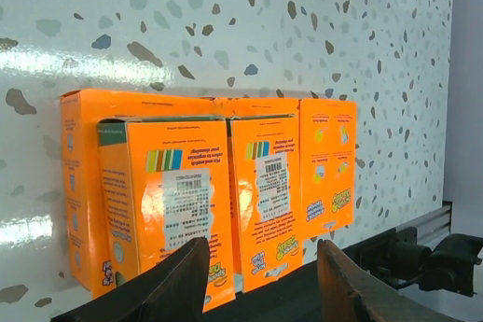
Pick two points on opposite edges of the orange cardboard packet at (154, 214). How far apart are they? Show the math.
Physical size ≈ 7.8 cm
Edges: (107, 217), (229, 211)
Apparent size = √((229 − 107)² + (217 − 211)²) = 122 px
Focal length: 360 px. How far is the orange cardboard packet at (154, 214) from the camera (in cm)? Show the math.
Distance = focal length × physical size / apparent size = 360 × 7.8 / 122 = 23.0 cm
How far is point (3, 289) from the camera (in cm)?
23.9
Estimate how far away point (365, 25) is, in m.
0.517
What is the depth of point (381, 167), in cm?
59.1
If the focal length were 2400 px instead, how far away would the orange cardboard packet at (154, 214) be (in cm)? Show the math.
Distance = focal length × physical size / apparent size = 2400 × 7.8 / 122 = 153.4 cm
